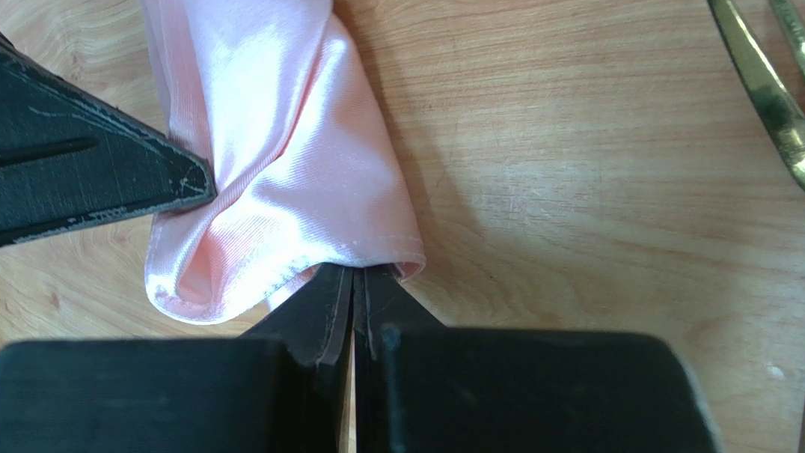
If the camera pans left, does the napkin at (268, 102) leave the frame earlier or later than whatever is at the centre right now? later
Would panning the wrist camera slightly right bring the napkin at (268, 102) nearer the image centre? no
